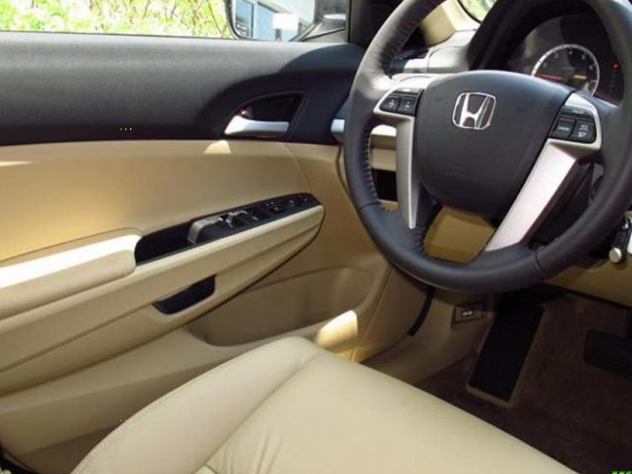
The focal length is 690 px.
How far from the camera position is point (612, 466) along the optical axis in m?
1.60

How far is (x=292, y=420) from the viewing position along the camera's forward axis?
1.00m

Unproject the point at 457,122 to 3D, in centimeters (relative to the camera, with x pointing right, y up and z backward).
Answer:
(21, 17, -103)

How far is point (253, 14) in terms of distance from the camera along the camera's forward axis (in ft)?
5.51

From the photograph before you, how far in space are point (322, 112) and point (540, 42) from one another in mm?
474

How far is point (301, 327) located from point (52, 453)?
0.59 metres

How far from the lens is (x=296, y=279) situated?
1.61 m

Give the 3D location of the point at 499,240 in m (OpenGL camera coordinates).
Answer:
(0.26, 0.00, -0.98)

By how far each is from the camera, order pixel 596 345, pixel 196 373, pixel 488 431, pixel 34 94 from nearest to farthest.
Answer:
pixel 488 431 → pixel 34 94 → pixel 196 373 → pixel 596 345

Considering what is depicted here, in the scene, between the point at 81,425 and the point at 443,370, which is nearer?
the point at 81,425

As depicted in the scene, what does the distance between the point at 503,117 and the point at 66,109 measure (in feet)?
2.47

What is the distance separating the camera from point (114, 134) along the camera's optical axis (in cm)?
128

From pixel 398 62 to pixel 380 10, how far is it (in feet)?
0.61

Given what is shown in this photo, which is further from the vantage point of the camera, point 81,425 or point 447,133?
point 81,425

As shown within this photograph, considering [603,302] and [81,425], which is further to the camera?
[603,302]

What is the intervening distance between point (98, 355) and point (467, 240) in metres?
0.77

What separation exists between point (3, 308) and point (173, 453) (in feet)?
1.36

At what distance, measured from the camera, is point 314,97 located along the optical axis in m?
1.52

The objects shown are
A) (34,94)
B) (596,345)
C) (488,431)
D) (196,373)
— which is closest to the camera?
(488,431)

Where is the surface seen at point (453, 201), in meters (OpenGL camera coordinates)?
(0.22, 0.06, -1.08)

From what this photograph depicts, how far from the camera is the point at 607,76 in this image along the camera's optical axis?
121cm

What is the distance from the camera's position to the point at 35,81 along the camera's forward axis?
119cm

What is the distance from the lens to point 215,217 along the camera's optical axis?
4.68 feet
